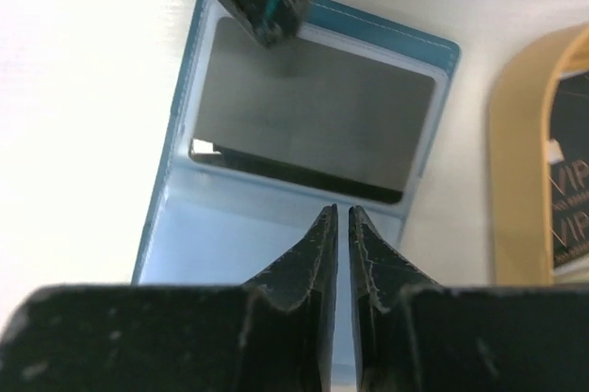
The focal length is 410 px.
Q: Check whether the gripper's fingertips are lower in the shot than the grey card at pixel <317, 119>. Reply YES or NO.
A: YES
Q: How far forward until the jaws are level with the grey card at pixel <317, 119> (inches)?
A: 1.4 inches
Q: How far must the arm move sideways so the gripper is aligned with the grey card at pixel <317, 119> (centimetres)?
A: left: 1.0 centimetres
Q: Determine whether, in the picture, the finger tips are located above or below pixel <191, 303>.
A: above
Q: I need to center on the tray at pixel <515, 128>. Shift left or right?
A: right
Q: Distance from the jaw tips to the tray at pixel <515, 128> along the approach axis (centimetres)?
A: 2.8 centimetres
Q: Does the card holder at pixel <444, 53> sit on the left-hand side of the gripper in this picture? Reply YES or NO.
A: NO
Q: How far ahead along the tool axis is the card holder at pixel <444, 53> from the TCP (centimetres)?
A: 6.4 centimetres
